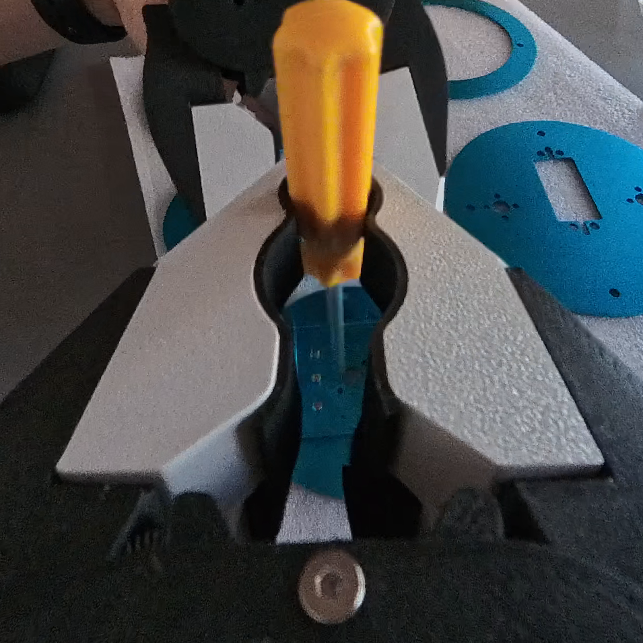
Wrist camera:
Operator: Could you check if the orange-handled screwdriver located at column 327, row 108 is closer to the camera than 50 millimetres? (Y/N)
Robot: N
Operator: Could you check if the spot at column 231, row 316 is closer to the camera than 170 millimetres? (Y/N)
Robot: Y
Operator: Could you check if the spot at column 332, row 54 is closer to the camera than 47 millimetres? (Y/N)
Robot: N
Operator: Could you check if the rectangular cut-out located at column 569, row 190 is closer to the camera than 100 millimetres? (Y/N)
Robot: N
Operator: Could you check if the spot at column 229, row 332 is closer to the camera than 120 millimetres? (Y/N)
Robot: Y
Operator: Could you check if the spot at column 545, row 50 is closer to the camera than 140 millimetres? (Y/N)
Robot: N
